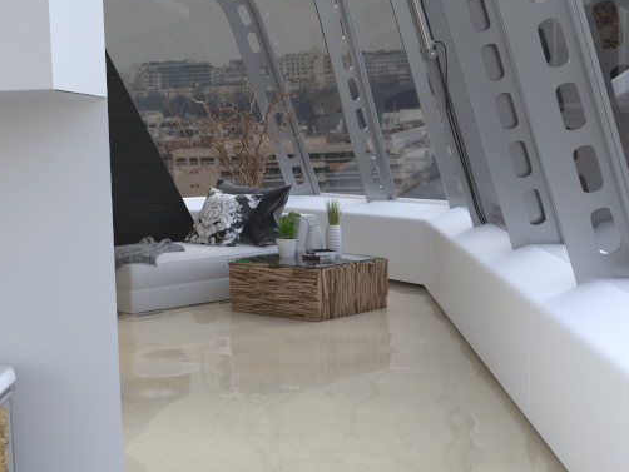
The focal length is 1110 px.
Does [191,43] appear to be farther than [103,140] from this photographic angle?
Yes

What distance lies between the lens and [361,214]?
1074cm

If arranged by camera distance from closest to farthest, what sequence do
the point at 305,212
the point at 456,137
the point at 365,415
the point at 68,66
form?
the point at 68,66 → the point at 365,415 → the point at 456,137 → the point at 305,212

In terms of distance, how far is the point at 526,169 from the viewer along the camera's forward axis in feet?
22.6

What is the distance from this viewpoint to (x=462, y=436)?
532cm

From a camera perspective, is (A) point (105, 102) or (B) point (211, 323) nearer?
(A) point (105, 102)

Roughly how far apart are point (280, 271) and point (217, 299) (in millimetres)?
954

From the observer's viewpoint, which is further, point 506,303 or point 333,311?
point 333,311

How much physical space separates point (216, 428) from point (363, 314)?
345 centimetres

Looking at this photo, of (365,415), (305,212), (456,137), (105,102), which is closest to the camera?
(105,102)

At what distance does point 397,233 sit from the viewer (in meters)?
10.3

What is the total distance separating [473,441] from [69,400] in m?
3.94

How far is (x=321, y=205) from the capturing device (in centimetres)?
1150

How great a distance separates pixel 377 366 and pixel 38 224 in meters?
5.52

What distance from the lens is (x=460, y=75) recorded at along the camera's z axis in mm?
8194

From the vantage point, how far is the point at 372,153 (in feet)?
36.7

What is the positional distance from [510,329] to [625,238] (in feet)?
2.71

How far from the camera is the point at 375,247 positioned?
10.6 meters

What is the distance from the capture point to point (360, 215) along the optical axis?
10756 millimetres

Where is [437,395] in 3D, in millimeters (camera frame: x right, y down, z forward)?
(671, 872, 6140)

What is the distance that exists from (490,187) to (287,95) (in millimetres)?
4283

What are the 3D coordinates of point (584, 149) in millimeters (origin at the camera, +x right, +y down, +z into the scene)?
(1338, -425, 5789)

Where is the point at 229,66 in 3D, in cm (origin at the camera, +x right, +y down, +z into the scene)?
(-91, -181, 1201)
